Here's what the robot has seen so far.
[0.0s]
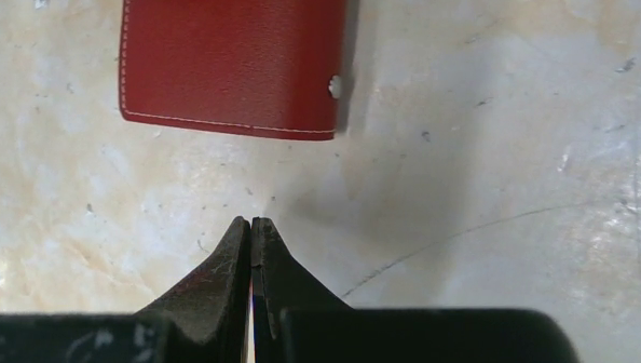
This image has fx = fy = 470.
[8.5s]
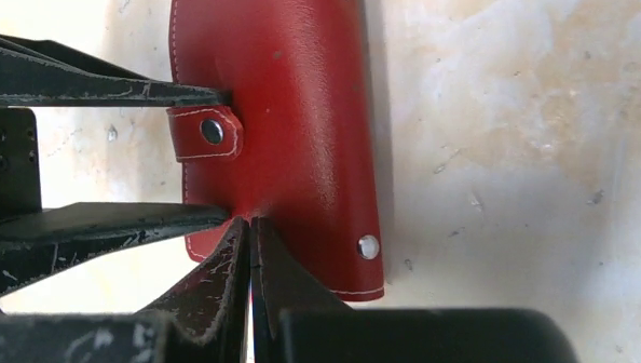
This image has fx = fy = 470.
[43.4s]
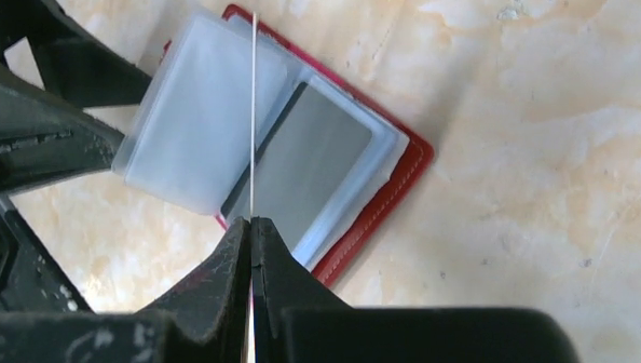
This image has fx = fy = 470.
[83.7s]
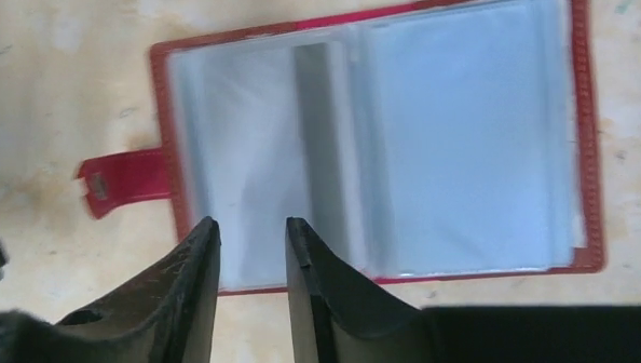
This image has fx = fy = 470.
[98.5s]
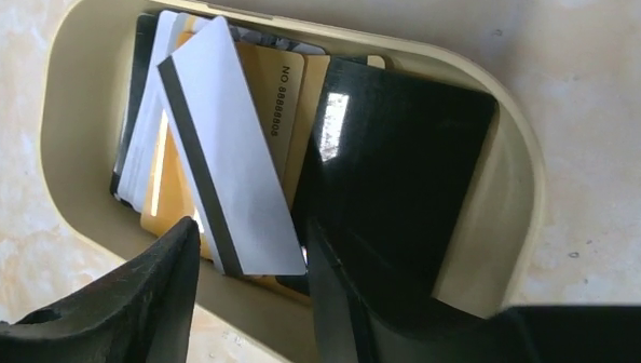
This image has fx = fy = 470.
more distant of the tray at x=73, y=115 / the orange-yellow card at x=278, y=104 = tray
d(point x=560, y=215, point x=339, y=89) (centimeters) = 7.8
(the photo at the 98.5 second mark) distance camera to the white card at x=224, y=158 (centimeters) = 16.4
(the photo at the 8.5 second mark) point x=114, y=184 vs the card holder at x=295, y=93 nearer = card holder at x=295, y=93
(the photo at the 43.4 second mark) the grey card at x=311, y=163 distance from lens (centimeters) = 22.6
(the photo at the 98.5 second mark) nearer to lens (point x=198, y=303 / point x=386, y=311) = point x=386, y=311
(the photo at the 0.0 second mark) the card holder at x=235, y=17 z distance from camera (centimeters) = 13.2
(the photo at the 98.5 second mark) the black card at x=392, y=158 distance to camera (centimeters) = 15.7
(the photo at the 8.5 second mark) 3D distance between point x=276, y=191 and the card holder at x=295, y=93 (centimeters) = 3.0
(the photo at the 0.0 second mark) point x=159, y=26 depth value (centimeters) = 14.1
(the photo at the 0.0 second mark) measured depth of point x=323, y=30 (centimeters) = 13.2
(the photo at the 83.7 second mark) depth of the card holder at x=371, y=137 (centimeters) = 17.7
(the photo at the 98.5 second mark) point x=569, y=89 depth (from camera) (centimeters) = 14.5
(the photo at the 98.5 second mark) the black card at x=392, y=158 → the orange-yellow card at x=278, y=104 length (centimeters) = 4.3
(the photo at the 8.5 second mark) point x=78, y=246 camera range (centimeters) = 12.9
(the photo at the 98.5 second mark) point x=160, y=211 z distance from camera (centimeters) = 19.1
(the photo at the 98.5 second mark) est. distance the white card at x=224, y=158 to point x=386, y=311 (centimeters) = 10.2
